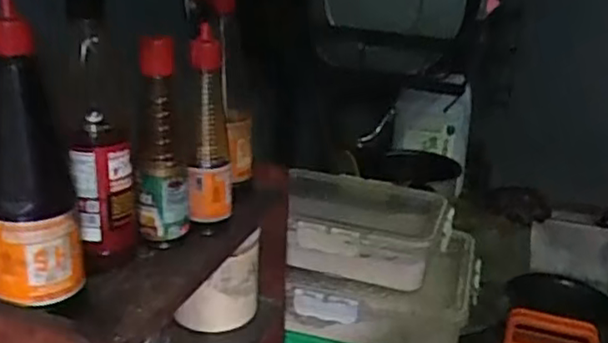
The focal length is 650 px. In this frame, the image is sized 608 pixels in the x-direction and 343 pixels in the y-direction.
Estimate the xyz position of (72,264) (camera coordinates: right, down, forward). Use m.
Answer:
(-0.147, 0.059, 0.411)

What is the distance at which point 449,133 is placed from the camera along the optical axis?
1586 millimetres

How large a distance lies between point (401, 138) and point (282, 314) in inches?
35.66

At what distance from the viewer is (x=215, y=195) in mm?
527

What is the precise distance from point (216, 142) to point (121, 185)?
0.299 ft

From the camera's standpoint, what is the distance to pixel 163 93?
1.570 feet

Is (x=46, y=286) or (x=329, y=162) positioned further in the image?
(x=329, y=162)

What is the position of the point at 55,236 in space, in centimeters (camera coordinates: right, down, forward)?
(-15.0, 3.9, 39.2)

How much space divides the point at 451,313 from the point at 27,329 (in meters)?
0.431

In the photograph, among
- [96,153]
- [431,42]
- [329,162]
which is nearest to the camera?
[96,153]

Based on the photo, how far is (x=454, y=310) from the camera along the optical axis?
0.670 m

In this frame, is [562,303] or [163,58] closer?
[163,58]

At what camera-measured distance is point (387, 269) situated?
2.297 ft

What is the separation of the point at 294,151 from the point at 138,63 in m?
0.644

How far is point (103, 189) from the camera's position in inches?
17.98

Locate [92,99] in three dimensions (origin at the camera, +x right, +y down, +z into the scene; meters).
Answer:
(-0.145, -0.049, 0.444)

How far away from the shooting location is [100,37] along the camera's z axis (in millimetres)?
440

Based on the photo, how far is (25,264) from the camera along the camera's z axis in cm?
39.0

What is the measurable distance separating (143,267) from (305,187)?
35.6 centimetres

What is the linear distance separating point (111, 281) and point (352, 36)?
0.491 metres

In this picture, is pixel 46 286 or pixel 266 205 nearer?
pixel 46 286

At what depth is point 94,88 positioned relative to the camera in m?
0.444

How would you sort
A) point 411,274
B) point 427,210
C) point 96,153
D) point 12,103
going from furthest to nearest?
point 427,210 > point 411,274 > point 96,153 > point 12,103
